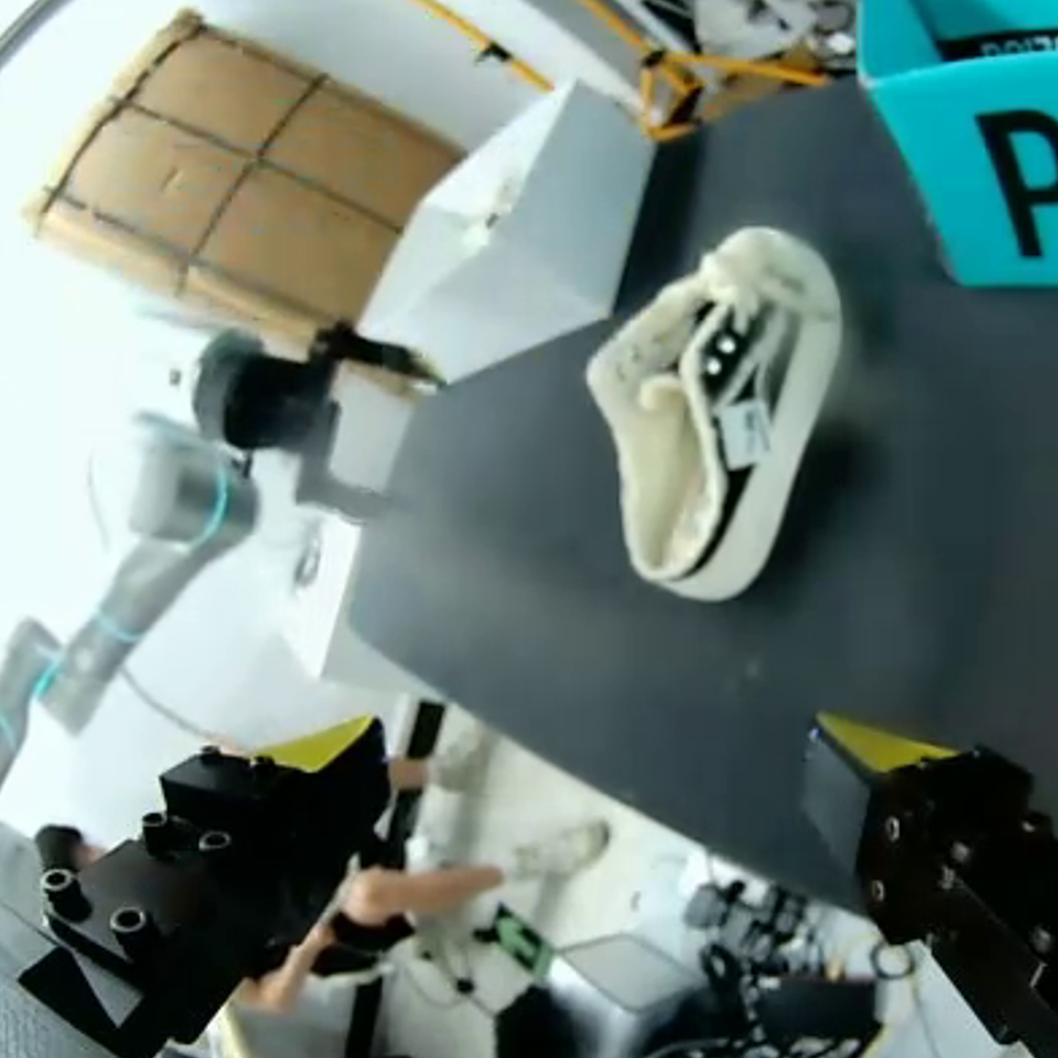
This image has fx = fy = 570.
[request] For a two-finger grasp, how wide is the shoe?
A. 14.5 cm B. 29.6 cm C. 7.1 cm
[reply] A
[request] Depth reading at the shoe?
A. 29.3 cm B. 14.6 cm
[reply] A
